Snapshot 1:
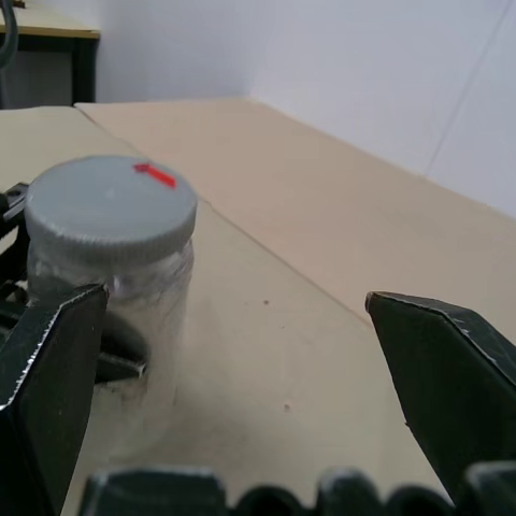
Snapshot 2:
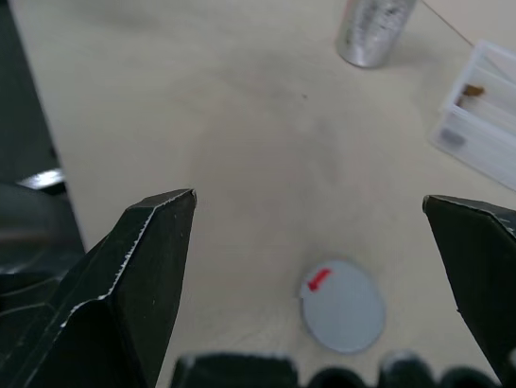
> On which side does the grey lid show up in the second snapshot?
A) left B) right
B) right
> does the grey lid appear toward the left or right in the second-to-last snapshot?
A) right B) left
B) left
